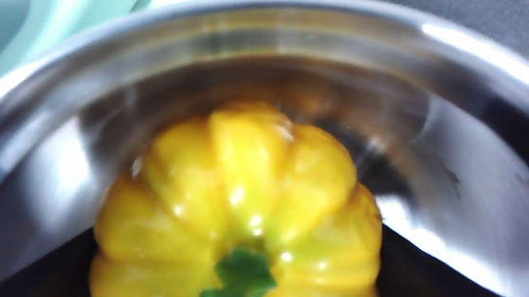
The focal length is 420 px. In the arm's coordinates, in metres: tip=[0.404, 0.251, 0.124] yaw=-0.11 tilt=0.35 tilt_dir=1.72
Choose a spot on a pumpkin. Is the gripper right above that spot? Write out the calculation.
Pumpkin: pixel (237, 231)
Where the gripper would land: (238, 237)
Offset right in the image ≈ 0.002 m
Offset up in the image ≈ 0.009 m
Image right, in the arm's axes = (cos(yaw), sin(yaw)) = (cos(-0.11), sin(-0.11)) = (0.994, -0.110)
Image up, in the arm's axes = (-sin(yaw), cos(yaw)) = (0.110, 0.994)
Move = offset right * image right + offset up * image up = 0.002 * (0.994, -0.110) + 0.009 * (0.110, 0.994) = (0.003, 0.009) m
Target = tip + move = (0.404, 0.251) + (0.003, 0.009) = (0.407, 0.260) m
Length of the move = sqrt(0.003^2 + 0.009^2) = 0.009 m
Lined up (within 0.02 m)? 0.009 < 0.02, so yes
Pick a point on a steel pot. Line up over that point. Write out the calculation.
Steel pot: pixel (210, 35)
Where the gripper would land: (238, 237)
Offset right in the image ≈ -0.007 m
Offset up in the image ≈ 0.057 m
Image right, in the arm's axes = (cos(yaw), sin(yaw)) = (cos(-0.11), sin(-0.11)) = (0.994, -0.110)
Image up, in the arm's axes = (-sin(yaw), cos(yaw)) = (0.110, 0.994)
Move = offset right * image right + offset up * image up = -0.007 * (0.994, -0.110) + 0.057 * (0.110, 0.994) = (-0.001, 0.057) m
Target = tip + move = (0.404, 0.251) + (-0.001, 0.057) = (0.403, 0.308) m
Length of the move = sqrt((-0.001)^2 + 0.057^2) = 0.057 m
Lined up before moving (within 0.02 m)? 0.057 >= 0.02, so no
